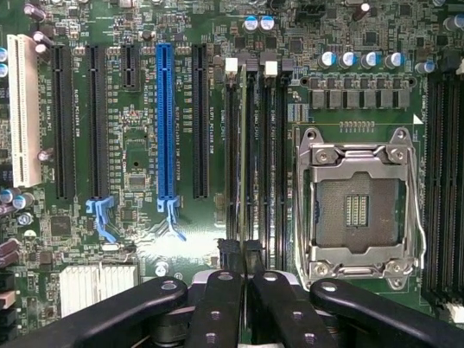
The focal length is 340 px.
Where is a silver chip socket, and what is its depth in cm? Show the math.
Location: (357, 206)
Endpoints: (360, 144), (360, 277)
Apparent size = 277 - 144 = 133 px
Actual size: about 8.3 cm
Distance = focal length * actual size / apparent size = 340 * 8.3 / 133 = 21.2 cm
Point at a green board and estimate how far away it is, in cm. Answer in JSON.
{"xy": [136, 166], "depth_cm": 20.8}
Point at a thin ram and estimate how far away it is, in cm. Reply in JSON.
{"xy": [243, 175], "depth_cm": 20.3}
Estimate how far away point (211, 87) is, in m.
0.206
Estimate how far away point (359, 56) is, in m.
0.207
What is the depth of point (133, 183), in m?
0.208
